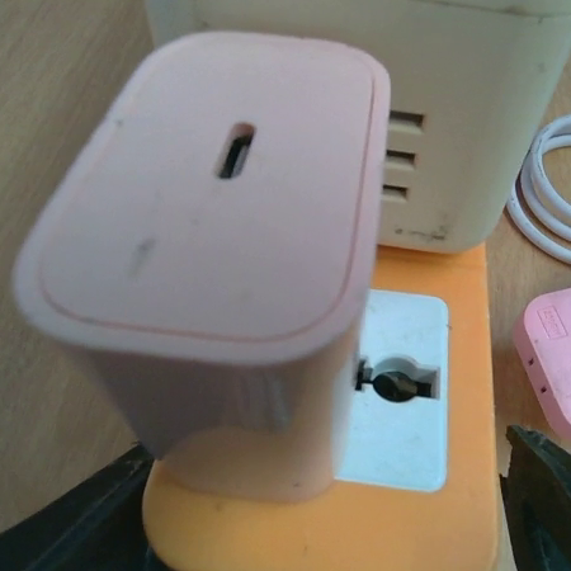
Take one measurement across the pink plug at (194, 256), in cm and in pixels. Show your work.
Actual span ≈ 5.2 cm
Edges: (163, 459), (230, 31)
Span in pixels = √((230 - 163)² + (459 - 31)²) = 433 px
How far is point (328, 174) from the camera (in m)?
0.05
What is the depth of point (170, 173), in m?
0.05
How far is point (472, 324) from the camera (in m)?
0.08
